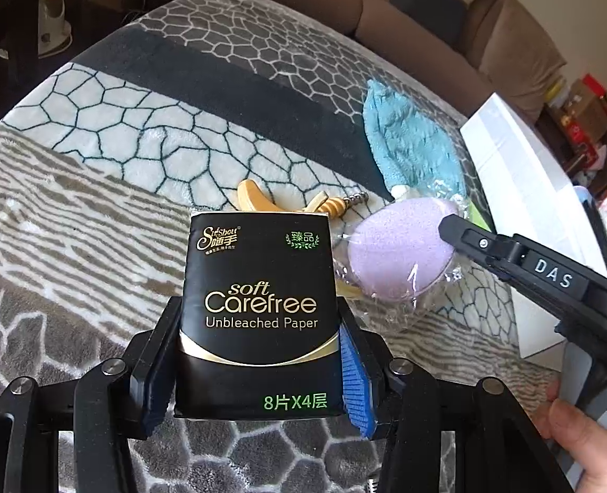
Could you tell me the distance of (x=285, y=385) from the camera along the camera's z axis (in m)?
0.092

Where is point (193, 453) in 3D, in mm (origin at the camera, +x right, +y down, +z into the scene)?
(-47, 99, 124)

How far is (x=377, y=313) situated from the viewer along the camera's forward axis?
219mm

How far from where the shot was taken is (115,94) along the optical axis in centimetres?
19.6

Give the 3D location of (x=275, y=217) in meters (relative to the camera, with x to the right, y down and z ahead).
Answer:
(-0.010, -0.010, 0.114)

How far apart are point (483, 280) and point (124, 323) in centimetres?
33.2

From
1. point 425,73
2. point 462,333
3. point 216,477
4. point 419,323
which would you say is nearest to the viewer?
point 216,477

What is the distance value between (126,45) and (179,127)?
0.127 meters

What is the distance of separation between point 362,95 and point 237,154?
0.235 m

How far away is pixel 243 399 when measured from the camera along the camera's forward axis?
89 mm

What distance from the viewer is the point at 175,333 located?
0.092 meters

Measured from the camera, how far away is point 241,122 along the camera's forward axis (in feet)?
0.802

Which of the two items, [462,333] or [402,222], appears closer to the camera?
[402,222]

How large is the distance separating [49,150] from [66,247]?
0.237ft

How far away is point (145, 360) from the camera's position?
75 millimetres

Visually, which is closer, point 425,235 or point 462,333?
point 425,235

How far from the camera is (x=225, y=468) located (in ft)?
0.418

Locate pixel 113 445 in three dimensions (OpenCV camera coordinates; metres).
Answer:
(-0.035, 0.041, 0.048)

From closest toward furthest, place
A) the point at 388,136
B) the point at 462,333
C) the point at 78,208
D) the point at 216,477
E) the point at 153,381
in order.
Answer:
the point at 153,381 < the point at 216,477 < the point at 78,208 < the point at 462,333 < the point at 388,136

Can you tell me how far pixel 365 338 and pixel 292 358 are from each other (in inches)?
0.90

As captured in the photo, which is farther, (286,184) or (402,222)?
(286,184)

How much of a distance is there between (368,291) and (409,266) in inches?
1.25

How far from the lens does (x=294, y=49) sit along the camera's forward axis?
364 millimetres
